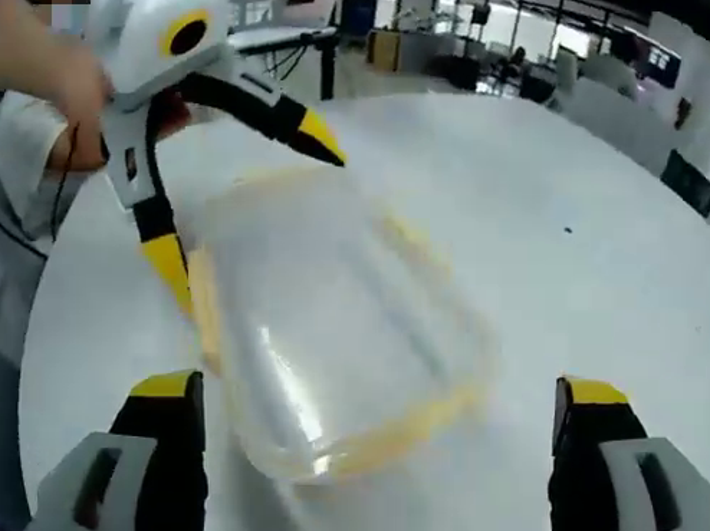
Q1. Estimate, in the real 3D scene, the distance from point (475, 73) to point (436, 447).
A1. 509.2 centimeters

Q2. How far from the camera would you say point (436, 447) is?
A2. 14.5 centimeters

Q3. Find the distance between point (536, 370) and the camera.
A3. 17.5 centimeters

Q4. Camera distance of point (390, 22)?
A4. 411.9 centimeters

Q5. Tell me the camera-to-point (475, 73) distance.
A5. 378.9 centimeters

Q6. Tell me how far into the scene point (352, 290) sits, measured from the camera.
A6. 22.4 centimeters

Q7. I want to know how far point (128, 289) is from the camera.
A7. 21.3 centimeters

